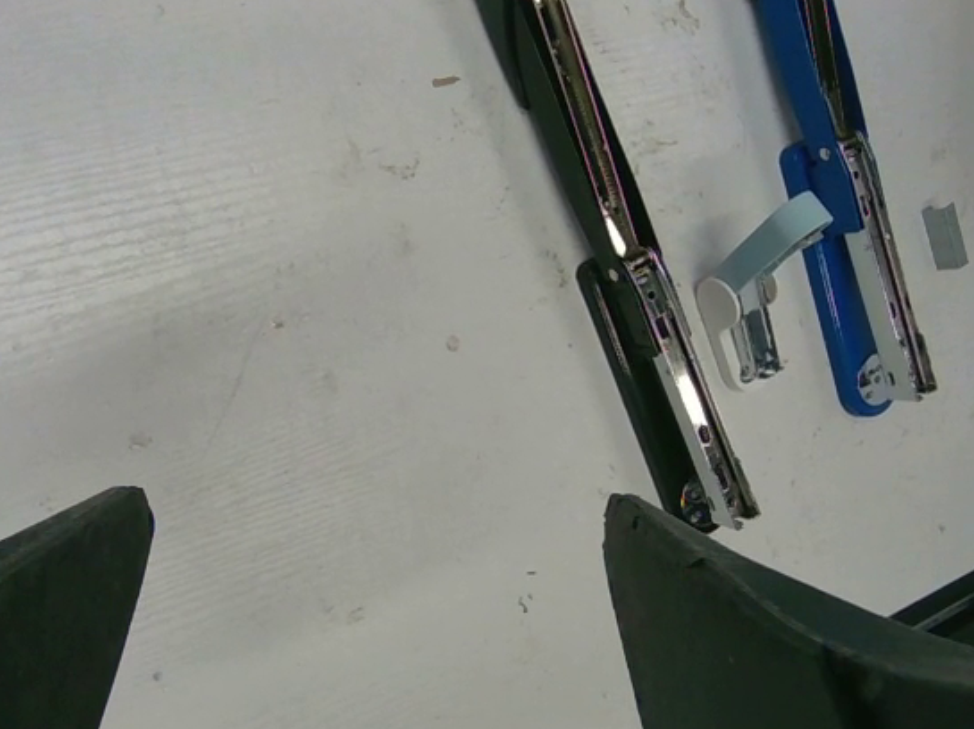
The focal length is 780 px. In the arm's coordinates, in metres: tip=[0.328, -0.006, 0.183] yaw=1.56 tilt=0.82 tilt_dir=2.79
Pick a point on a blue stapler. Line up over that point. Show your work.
Blue stapler: at (876, 347)
Spot straight below the gripper: (246, 407)
Error right in the image ≈ 0.320 m
Error up in the image ≈ 0.024 m
Image right, in the arm's axes = (cos(yaw), sin(yaw)) = (cos(1.56), sin(1.56)) = (0.011, 1.000)
Image up, in the arm's axes = (-sin(yaw), cos(yaw)) = (-1.000, 0.011)
Move = error right × image right + error up × image up = 0.320 × (0.011, 1.000) + 0.024 × (-1.000, 0.011) = (-0.020, 0.320) m
Target = tip + move = (0.328, -0.006) + (-0.020, 0.320) = (0.308, 0.314) m
Distance to move = √((-0.020)² + 0.320²) = 0.321 m
Lined up to begin with (within 0.02 m)? 0.321 ≥ 0.02, so no
